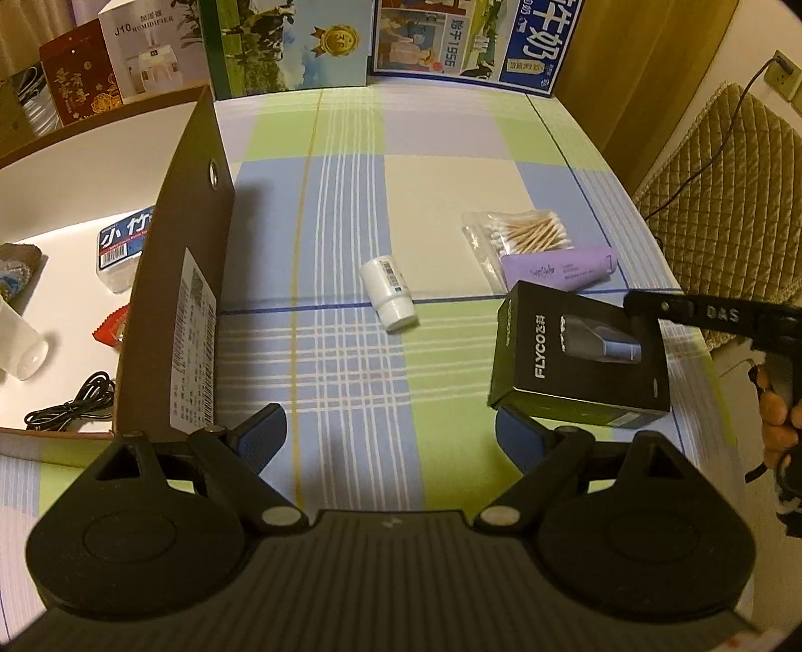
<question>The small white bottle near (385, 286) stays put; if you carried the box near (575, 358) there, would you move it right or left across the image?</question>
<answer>left</answer>
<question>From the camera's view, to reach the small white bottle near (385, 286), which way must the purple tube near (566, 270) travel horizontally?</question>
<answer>left</answer>
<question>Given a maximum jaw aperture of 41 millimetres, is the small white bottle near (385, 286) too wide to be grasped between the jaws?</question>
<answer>No</answer>
